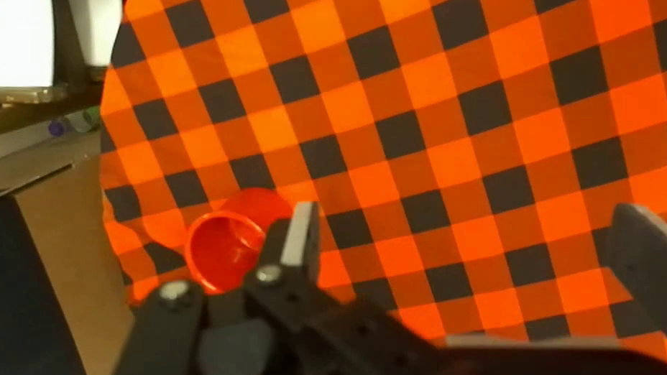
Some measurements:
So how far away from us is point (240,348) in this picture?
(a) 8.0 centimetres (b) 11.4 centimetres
b
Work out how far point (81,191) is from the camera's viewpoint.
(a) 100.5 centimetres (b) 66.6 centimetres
a
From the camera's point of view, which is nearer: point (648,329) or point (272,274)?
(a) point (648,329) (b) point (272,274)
b
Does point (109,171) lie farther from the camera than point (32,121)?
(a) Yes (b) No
b
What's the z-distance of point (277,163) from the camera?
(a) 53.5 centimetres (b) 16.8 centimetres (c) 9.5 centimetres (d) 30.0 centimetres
a
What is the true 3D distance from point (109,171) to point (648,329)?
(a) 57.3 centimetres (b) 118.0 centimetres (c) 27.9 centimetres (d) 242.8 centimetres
a
